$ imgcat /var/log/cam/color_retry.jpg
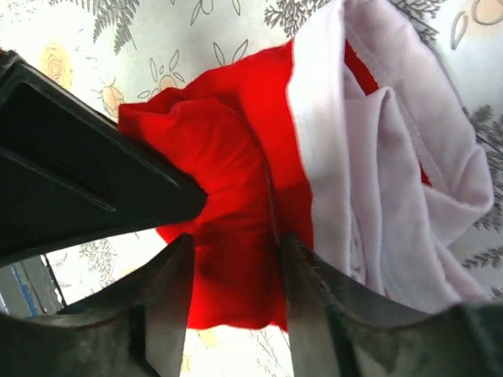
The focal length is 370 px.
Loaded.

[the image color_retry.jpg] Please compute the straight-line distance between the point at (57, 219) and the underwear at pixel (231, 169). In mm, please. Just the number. 62
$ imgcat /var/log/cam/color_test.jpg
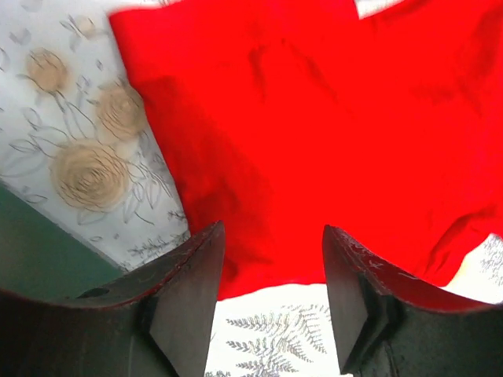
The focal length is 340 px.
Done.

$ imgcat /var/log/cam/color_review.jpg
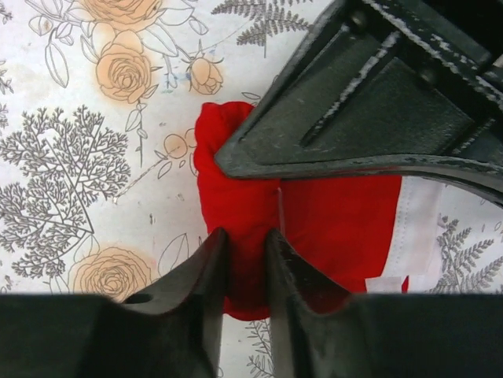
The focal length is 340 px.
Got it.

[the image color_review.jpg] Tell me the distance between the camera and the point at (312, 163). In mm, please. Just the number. 126
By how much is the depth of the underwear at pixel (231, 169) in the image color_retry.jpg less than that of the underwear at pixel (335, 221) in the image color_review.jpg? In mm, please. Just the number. 37
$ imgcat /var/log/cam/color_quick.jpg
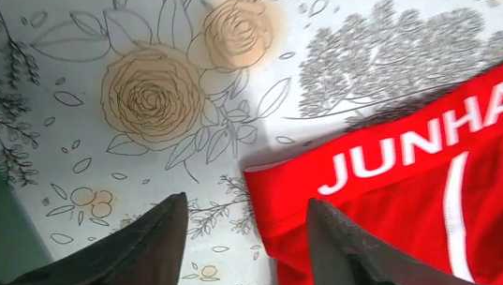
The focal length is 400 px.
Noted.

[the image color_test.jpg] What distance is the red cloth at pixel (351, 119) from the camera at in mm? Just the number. 195
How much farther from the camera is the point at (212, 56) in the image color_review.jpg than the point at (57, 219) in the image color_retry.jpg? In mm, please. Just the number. 55
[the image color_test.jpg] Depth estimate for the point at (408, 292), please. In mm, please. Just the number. 73
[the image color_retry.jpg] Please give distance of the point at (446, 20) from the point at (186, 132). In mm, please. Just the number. 86
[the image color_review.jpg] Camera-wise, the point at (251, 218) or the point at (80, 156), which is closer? point at (251, 218)
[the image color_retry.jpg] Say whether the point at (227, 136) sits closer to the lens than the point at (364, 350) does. Nope.
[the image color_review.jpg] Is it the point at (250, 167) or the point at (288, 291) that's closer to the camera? point at (288, 291)
